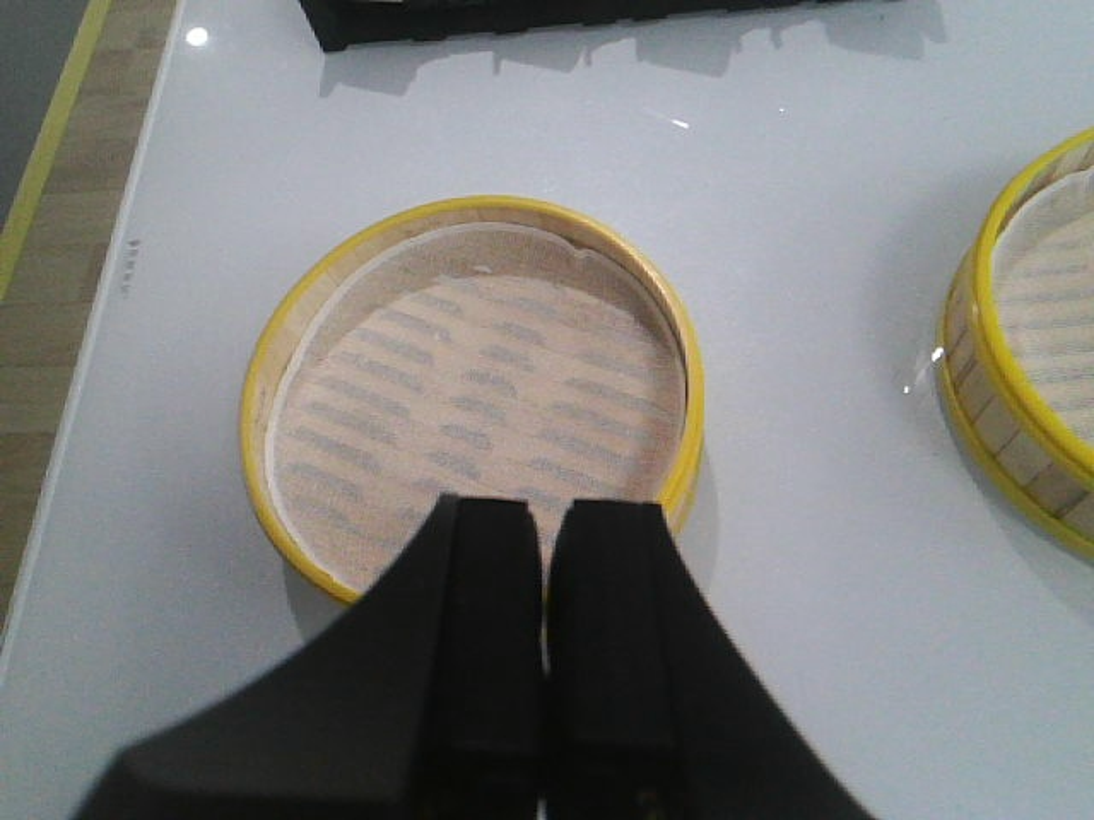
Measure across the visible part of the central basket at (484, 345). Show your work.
True span ~ 22.2 cm
Edges: (241, 435), (693, 334)
Apparent span = sqrt((693 - 241)**2 + (435 - 334)**2) = 463 px
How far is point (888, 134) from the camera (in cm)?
50.2
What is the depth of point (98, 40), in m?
1.94
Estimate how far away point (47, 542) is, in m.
0.46
